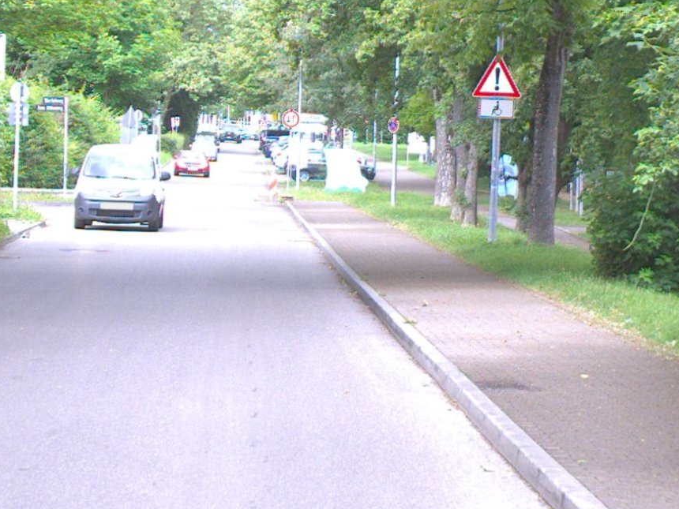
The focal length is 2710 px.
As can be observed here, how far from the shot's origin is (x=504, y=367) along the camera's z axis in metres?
20.3

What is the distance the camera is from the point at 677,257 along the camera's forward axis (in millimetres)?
34681

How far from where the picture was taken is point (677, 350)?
867 inches

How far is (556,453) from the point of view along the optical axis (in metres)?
14.3

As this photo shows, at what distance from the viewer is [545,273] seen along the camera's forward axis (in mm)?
34610

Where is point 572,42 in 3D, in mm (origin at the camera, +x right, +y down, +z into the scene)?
(3664, -3329, 42686)

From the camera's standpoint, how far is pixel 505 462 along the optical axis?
49.4ft

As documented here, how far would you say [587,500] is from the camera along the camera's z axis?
12371 mm

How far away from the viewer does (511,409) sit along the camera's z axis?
17.1 metres

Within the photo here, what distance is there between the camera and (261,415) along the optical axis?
57.9 feet
